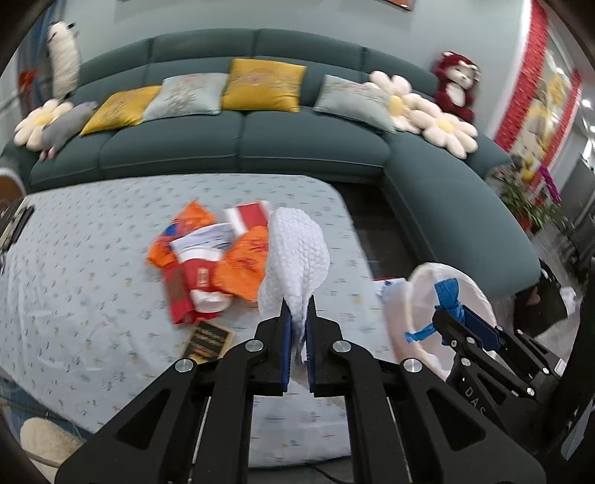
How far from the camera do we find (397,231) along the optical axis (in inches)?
45.37

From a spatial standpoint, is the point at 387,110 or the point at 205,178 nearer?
the point at 205,178

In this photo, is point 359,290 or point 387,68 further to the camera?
point 387,68

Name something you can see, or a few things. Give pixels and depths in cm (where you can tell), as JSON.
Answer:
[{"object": "white bubble-wrap sheet", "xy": [297, 253], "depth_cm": 12.8}, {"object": "table", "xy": [93, 261]}]

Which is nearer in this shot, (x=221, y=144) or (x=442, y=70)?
(x=221, y=144)

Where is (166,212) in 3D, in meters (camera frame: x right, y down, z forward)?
(-0.279, -0.064, 0.426)

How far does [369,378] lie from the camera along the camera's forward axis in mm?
61

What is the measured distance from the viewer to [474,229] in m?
0.63

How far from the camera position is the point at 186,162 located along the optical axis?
2.699 feet

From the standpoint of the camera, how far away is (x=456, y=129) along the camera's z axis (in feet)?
3.74

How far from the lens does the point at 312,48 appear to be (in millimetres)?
1063

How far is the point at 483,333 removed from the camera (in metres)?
0.13

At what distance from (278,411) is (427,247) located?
2.288 feet

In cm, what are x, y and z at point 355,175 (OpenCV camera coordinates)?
(27.1, -31.6, 103.1)

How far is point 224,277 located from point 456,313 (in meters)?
0.27

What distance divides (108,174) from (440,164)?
1.58 metres

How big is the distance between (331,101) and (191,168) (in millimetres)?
751

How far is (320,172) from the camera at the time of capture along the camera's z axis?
3.289ft
